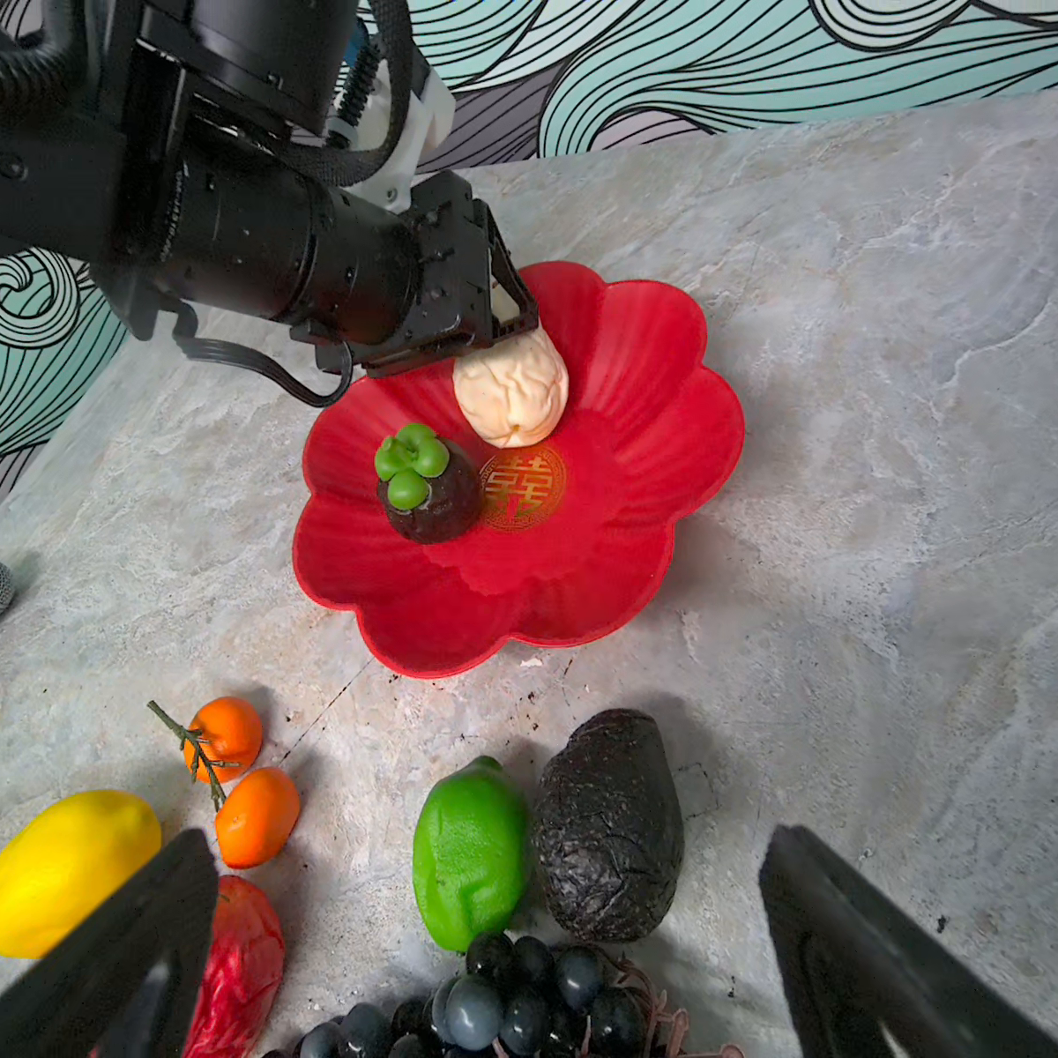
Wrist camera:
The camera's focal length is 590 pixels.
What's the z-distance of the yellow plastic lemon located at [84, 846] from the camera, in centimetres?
approx. 28.6cm
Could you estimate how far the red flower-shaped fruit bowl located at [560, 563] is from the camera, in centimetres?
approx. 32.7cm
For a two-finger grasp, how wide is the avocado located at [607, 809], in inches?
approx. 2.1in
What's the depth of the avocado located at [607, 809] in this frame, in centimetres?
approx. 21.3cm
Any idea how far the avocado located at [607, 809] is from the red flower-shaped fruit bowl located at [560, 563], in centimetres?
approx. 13.7cm
